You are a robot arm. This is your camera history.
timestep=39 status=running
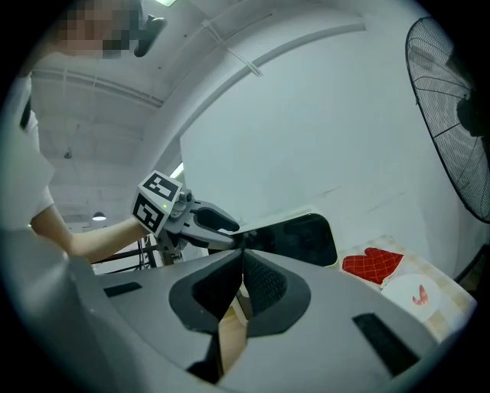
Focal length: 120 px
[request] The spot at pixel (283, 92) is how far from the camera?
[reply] Approx. 56.8 centimeters.
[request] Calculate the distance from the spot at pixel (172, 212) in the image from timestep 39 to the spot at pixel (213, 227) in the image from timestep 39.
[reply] Approx. 11.0 centimeters.
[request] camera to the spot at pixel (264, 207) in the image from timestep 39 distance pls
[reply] Approx. 64.1 centimeters.
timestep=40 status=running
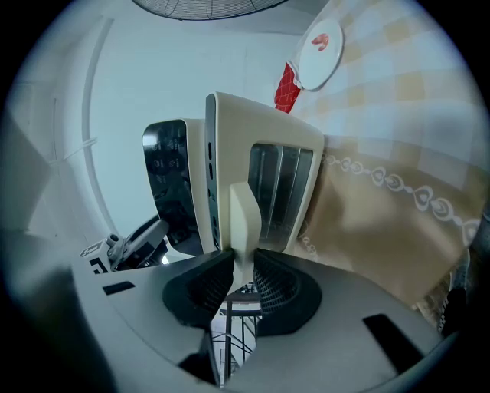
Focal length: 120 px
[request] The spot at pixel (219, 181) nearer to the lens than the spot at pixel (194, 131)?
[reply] Yes.
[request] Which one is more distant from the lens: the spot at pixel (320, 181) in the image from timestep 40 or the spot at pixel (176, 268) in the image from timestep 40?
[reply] The spot at pixel (320, 181) in the image from timestep 40.
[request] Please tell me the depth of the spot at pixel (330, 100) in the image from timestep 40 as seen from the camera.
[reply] Approx. 12.7 centimeters.
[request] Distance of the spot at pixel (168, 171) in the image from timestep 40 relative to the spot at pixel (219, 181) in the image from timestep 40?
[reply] Approx. 10.3 centimeters.
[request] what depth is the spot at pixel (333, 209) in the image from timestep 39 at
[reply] Approx. 45.6 centimeters.
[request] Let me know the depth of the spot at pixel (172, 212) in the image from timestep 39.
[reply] Approx. 16.4 centimeters.
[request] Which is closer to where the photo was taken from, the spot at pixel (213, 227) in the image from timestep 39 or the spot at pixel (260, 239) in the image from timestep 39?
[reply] The spot at pixel (260, 239) in the image from timestep 39.
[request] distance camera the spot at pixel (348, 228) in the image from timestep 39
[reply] Approx. 40.8 centimeters.
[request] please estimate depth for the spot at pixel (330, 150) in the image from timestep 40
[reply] Approx. 14.5 centimeters.
